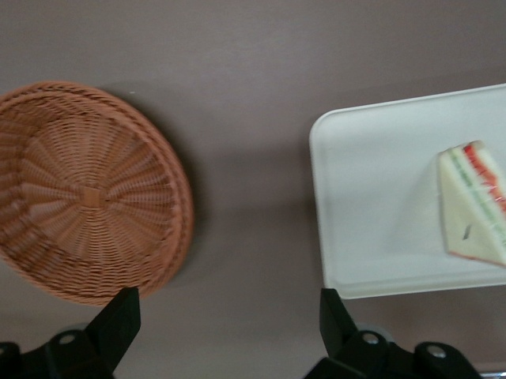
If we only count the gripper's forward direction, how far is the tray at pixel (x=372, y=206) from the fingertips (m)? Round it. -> 0.24
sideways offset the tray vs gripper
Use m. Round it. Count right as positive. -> 0.17
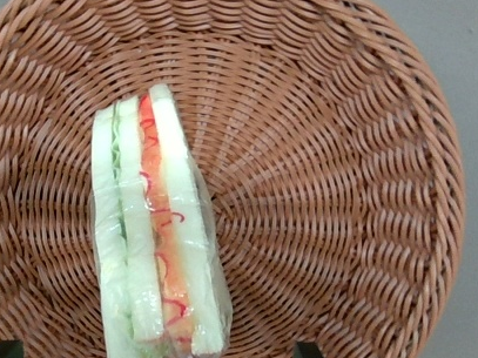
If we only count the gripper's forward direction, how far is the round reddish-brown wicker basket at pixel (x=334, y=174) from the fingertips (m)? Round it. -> 0.12
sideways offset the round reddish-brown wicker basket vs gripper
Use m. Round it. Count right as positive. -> 0.10
